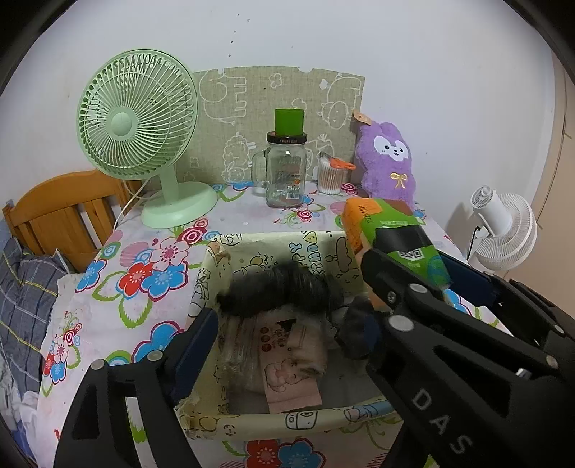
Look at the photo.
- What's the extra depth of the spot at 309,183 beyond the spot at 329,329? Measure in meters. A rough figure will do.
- 0.34 m more distance.
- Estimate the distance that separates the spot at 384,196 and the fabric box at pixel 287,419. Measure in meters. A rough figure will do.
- They're about 0.43 m apart.
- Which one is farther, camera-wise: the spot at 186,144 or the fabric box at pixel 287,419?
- The spot at 186,144 is deeper.
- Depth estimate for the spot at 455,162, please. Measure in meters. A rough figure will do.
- About 0.51 m from the camera.
